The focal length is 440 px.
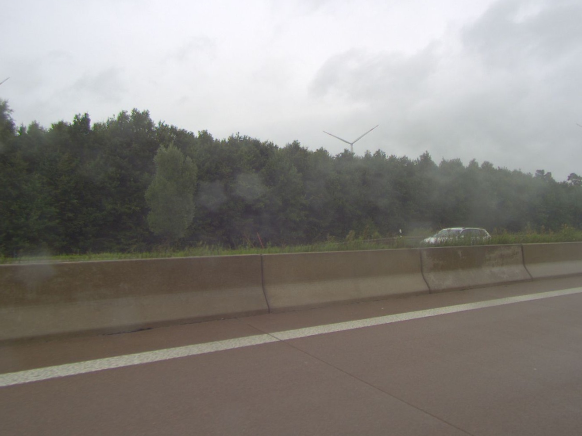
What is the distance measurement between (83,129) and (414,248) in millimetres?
52998

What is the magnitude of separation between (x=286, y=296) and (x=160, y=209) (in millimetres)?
32056

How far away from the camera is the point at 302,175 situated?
222 ft

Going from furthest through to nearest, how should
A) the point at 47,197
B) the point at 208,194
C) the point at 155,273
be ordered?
the point at 208,194 > the point at 47,197 > the point at 155,273

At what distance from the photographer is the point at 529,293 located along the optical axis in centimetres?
840

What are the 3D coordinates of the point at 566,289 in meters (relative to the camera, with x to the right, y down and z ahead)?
(5.41, 1.35, 9.01)

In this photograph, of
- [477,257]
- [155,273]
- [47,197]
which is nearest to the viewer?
[155,273]

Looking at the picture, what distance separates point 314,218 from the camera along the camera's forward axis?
65.5 meters

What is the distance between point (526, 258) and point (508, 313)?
467 cm

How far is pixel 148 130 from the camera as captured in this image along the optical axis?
54.1 m

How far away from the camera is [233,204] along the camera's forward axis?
185 ft

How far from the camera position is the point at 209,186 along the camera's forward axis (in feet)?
185

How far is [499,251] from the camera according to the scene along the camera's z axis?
993 cm

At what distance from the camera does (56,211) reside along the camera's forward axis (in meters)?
47.0

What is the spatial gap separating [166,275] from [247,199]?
52.2 m

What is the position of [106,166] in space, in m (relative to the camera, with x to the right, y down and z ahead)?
(-22.18, -5.93, 51.00)

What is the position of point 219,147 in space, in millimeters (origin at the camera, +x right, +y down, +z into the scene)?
(-9735, -9169, 57924)

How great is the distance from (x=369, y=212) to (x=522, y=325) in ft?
228

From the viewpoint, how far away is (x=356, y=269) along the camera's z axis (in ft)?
24.7

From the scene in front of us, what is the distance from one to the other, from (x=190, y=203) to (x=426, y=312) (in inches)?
1322

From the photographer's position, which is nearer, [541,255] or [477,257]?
[477,257]

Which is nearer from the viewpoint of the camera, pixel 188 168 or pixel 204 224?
pixel 188 168

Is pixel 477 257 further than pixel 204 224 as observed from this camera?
No
